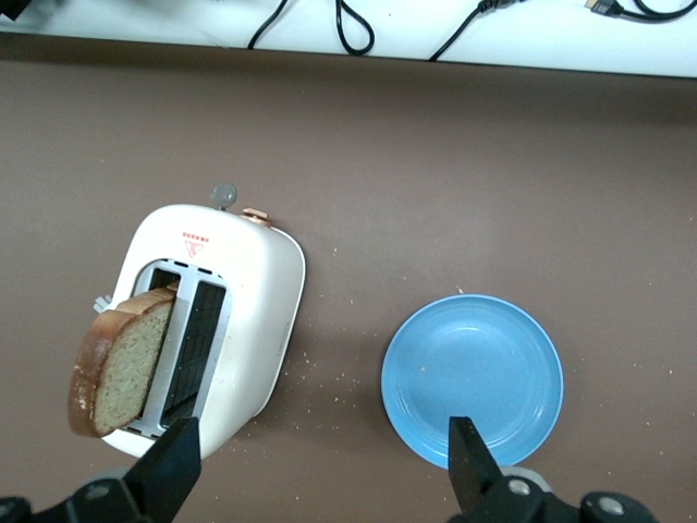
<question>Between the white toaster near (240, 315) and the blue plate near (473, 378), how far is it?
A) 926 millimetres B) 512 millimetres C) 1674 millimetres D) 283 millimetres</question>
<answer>D) 283 millimetres</answer>
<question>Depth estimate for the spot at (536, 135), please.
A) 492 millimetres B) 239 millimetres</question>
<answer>A) 492 millimetres</answer>
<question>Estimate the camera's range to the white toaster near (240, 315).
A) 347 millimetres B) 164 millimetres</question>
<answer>A) 347 millimetres</answer>
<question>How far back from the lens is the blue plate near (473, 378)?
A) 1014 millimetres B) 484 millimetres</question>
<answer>B) 484 millimetres</answer>
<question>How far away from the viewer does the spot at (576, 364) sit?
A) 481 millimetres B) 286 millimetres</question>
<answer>A) 481 millimetres</answer>
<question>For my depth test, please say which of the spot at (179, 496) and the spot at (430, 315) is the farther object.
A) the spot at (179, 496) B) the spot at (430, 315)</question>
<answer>B) the spot at (430, 315)</answer>
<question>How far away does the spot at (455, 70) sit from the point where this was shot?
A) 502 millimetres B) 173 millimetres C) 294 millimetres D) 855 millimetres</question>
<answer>A) 502 millimetres</answer>
